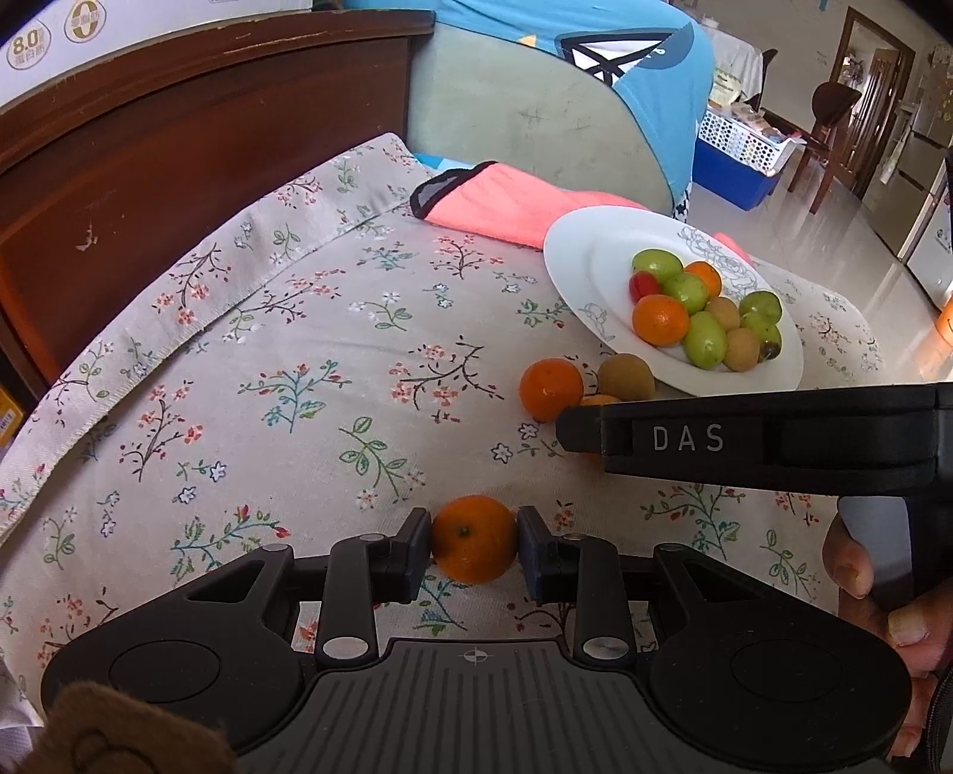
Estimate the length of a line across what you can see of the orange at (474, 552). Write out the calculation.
Actual size: about 2.9 cm
Edge pixels: (474, 495), (474, 584)
Size in pixels = 584 - 495 = 89 px
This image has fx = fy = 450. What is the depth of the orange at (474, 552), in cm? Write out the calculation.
Distance from the camera = focal length * actual size / size in pixels = 450 * 2.9 / 89 = 14.7 cm
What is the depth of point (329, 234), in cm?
30.6
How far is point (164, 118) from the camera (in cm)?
16.6
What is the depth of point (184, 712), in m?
0.04
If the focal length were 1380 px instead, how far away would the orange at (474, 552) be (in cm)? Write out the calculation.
Distance from the camera = focal length * actual size / size in pixels = 1380 * 2.9 / 89 = 45.0 cm
